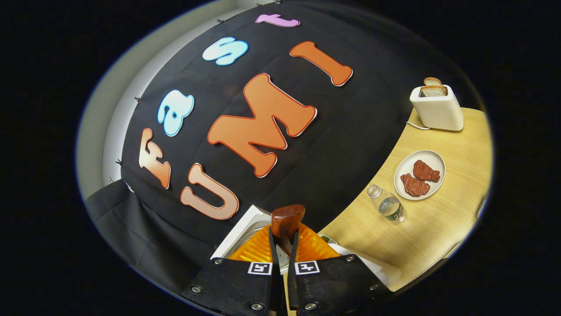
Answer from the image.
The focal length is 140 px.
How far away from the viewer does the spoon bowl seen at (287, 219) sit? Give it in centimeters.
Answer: It's 10.4cm away.
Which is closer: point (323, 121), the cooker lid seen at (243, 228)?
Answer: The cooker lid seen at (243, 228).
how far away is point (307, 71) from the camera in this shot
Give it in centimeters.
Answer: Depth: 46.3cm.
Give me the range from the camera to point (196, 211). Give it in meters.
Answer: Approximately 0.649m.
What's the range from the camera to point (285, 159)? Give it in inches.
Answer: Point (285, 159) sits about 22.0in away.
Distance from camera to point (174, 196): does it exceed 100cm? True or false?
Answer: false
